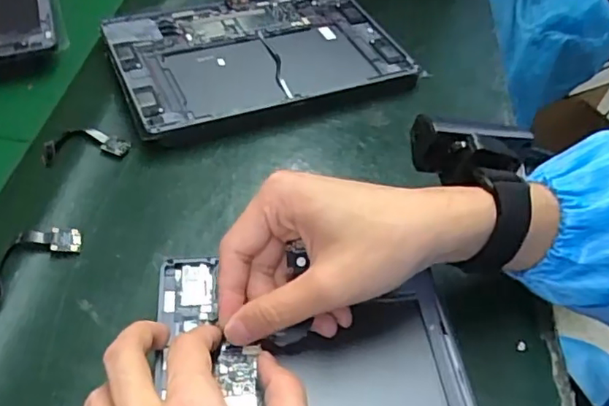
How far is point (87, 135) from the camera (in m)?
0.44
